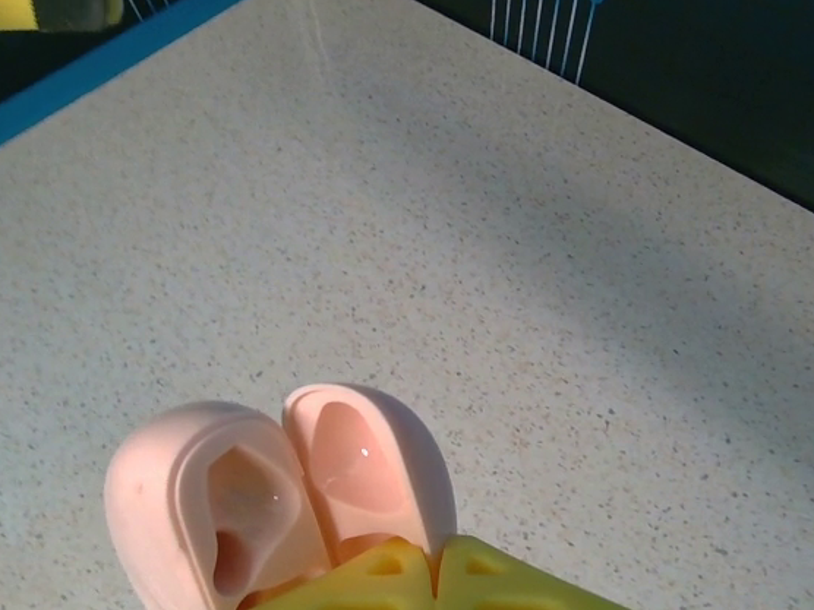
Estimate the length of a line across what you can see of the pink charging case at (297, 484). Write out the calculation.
Real size: about 5.0 cm
Edge pixels: (120, 560), (427, 429)
Apparent size = sqrt((427 - 120)^2 + (560 - 429)^2) = 334 px
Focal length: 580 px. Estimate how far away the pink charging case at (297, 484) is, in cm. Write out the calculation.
Distance = focal length * real size / apparent size = 580 * 5.0 / 334 = 8.7 cm
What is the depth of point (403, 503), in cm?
8.1
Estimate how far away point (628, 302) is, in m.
0.438
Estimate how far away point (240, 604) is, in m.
0.083
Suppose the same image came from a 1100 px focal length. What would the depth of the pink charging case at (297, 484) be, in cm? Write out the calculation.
Distance = focal length * real size / apparent size = 1100 * 5.0 / 334 = 16.5 cm
